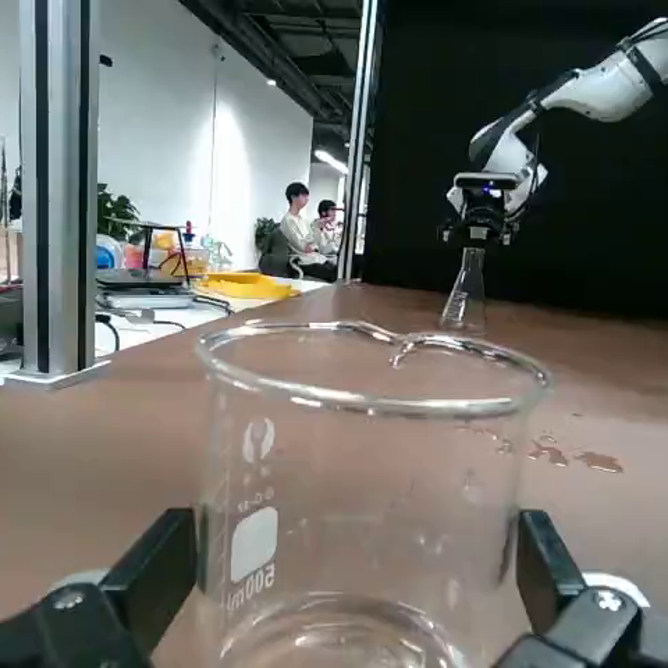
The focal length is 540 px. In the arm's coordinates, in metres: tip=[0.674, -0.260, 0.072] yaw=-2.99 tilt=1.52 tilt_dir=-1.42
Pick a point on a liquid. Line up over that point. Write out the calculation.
Liquid: pixel (320, 629)
Where the gripper would land: (360, 516)
Error right in the image: about -0.008 m
Error up in the image: about -0.011 m
Image right, in the arm's axes = (cos(yaw), sin(yaw)) = (cos(-2.99), sin(-2.99)) = (-0.989, -0.151)
Image up, in the arm's axes = (-sin(yaw), cos(yaw)) = (0.151, -0.989)
Move = error right * image right + error up * image up = -0.008 * (-0.989, -0.151) + (-0.011) * (0.151, -0.989) = (0.006, 0.012) m
Target = tip + move = (0.674, -0.260) + (0.006, 0.012) = (0.680, -0.248) m
Distance to move = sqrt(0.006^2 + 0.012^2) = 0.013 m
Already lined up (within 0.02 m)? 0.013 < 0.02, so yes
